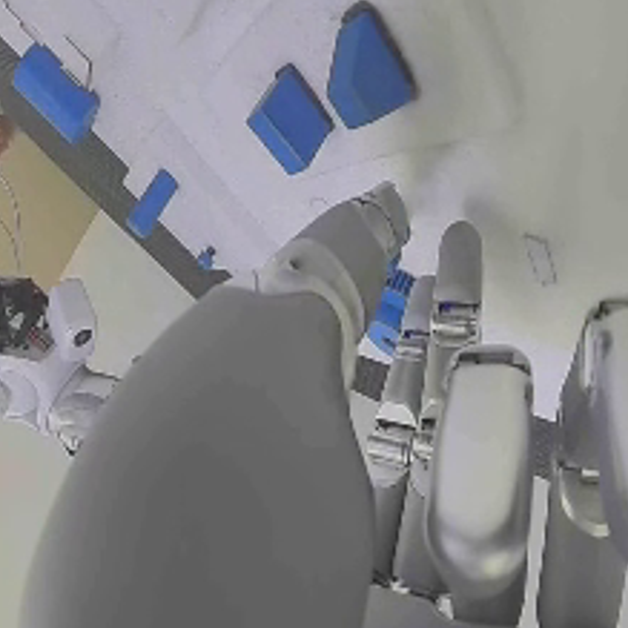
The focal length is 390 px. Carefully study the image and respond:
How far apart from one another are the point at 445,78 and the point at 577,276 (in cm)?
7.1

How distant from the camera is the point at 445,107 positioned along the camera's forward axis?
9.3cm

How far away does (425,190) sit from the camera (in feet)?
0.430

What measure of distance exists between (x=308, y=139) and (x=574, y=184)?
7.9cm

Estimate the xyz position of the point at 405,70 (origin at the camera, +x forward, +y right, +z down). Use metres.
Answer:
(0.091, 0.023, -0.050)

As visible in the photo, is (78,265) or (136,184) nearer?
(136,184)

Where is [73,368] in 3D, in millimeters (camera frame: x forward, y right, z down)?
(318, -221, 36)

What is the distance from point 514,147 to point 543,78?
21 millimetres

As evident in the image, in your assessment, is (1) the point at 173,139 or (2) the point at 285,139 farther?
(1) the point at 173,139

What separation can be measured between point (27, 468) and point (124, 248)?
779 mm

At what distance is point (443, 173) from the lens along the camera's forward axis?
0.394 ft

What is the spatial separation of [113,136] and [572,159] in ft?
1.031

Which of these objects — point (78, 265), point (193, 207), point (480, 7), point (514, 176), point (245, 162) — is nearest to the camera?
point (480, 7)

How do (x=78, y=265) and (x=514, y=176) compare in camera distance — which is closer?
(x=514, y=176)

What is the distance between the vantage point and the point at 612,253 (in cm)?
9.7

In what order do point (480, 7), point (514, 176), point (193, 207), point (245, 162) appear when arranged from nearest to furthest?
point (480, 7), point (514, 176), point (245, 162), point (193, 207)

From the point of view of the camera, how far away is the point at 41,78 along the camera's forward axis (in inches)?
8.31

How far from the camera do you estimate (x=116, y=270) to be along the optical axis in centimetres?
147.2

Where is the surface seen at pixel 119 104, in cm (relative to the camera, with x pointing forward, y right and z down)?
(22.9, -12.8, -11.3)

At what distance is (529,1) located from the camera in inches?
2.54

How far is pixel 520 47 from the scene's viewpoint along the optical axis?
0.241 feet

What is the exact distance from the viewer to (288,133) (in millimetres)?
115
